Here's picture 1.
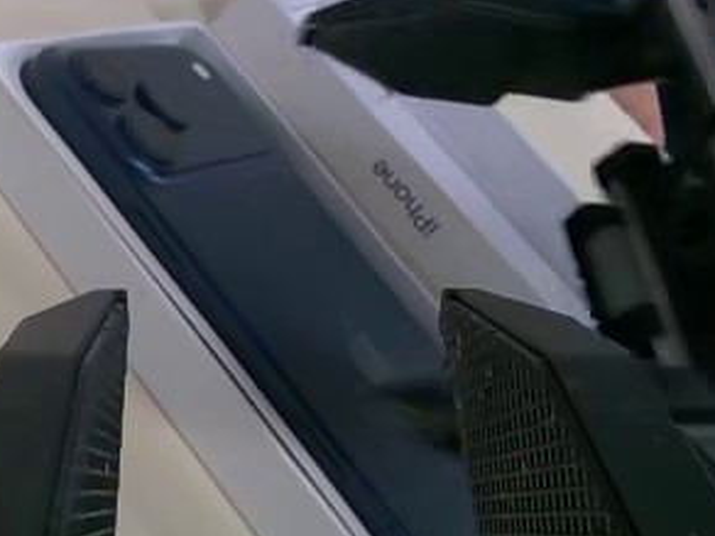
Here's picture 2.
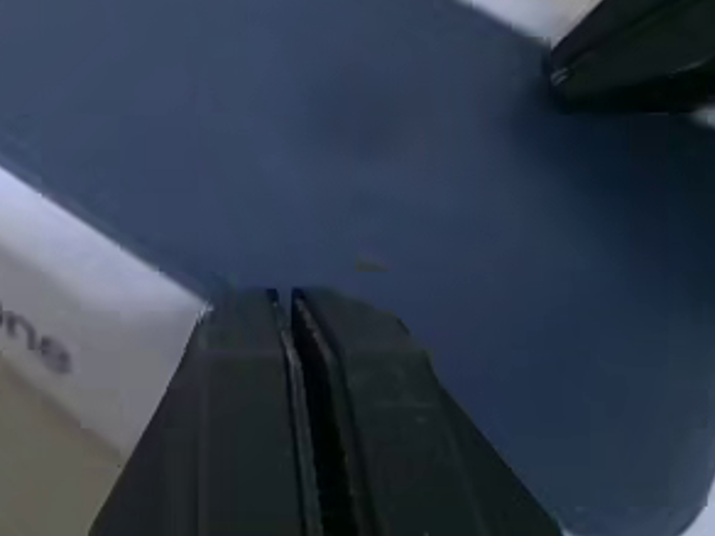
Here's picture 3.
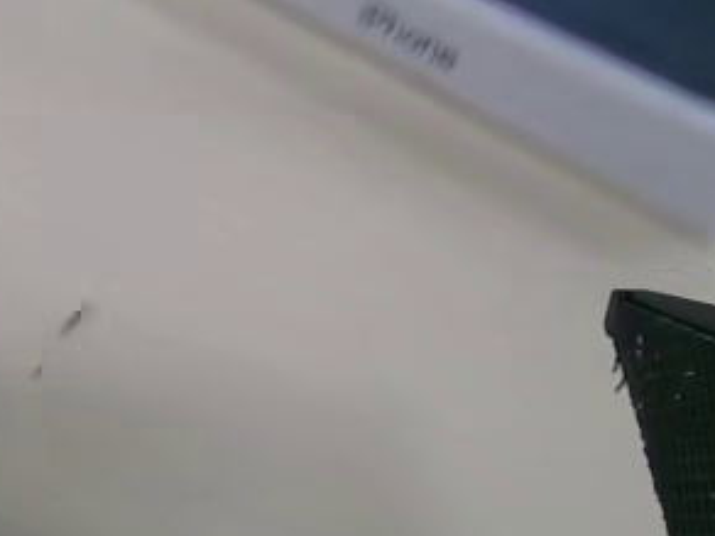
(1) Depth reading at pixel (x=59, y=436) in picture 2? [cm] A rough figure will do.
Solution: 12
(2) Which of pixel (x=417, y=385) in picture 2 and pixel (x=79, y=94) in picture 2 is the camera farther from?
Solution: pixel (x=79, y=94) in picture 2
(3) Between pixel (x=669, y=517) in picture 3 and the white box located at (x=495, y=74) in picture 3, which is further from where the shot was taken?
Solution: white box located at (x=495, y=74) in picture 3
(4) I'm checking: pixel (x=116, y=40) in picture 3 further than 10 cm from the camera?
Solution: yes
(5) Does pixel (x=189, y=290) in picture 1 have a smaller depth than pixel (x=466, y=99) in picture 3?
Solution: yes
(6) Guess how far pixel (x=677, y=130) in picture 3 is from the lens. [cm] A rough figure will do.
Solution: 24
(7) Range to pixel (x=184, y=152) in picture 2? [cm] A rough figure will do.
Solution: 12
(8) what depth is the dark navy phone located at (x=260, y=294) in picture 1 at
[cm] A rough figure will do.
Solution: 22
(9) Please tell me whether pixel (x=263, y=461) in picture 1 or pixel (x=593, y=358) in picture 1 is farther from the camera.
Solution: pixel (x=263, y=461) in picture 1
